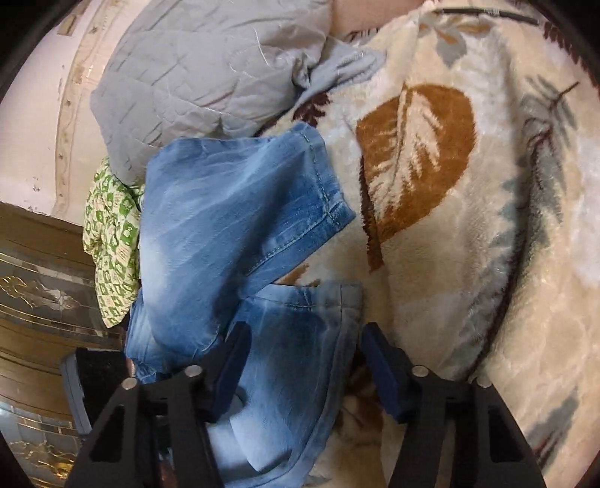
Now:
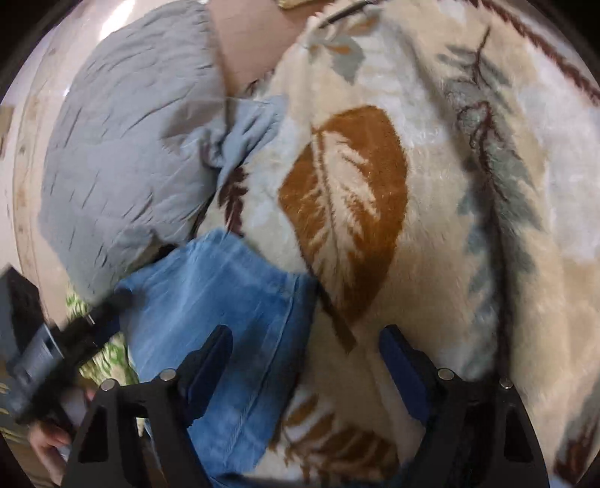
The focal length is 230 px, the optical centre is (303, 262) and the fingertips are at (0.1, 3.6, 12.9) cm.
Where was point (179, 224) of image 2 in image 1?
[247, 122]
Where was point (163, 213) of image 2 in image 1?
[238, 107]
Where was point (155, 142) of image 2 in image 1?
[253, 45]
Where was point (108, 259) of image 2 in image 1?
[160, 137]
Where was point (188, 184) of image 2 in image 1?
[272, 91]
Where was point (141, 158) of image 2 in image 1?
[234, 54]
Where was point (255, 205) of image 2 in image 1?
[330, 127]
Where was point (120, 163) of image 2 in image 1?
[210, 53]
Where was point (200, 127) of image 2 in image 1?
[298, 49]
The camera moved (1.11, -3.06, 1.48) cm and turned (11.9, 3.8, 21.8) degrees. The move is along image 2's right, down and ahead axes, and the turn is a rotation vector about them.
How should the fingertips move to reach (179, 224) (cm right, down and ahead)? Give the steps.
Same point in image 1: (247, 122)
Lens distortion: too large to triangulate
Estimated depth ~ 20.7 cm
Right of the camera ~ -12.6 cm
Down from the camera ~ -3.9 cm
From the fingertips = (right, down, depth) - fingertips = (-12.6, -3.9, 20.7) - (0.1, 3.6, 12.9) = (-12.7, -7.5, 7.8) cm
Between the fingers? no
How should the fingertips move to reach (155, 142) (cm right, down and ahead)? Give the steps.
Same point in image 1: (253, 45)
Lens distortion: too large to triangulate
Estimated depth ~ 16.1 cm
Right of the camera ~ -13.9 cm
Down from the camera ~ -11.3 cm
From the fingertips = (right, down, depth) - fingertips = (-13.9, -11.3, 16.1) - (0.1, 3.6, 12.9) = (-14.0, -14.9, 3.2) cm
Between the fingers? no
